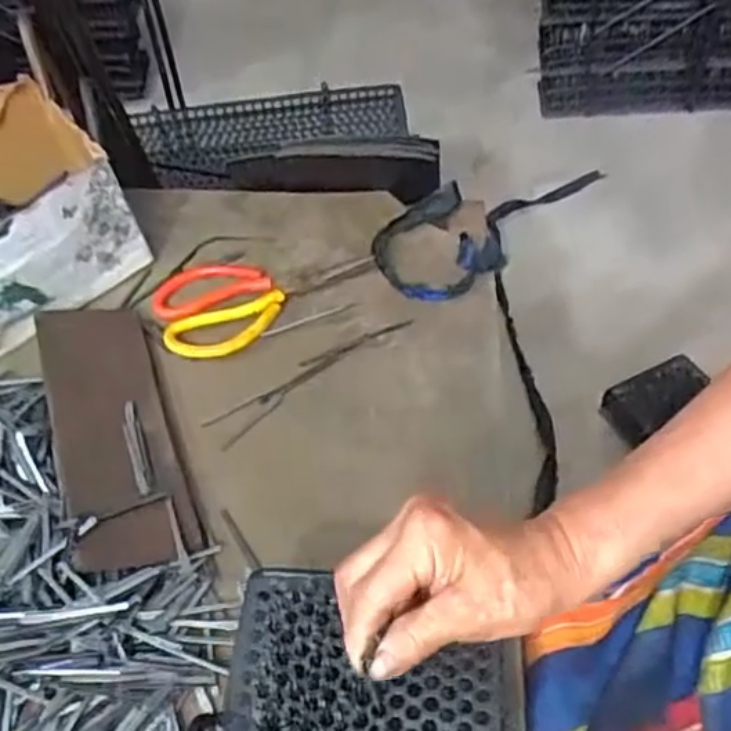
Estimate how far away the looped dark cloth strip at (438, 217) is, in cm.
70.0
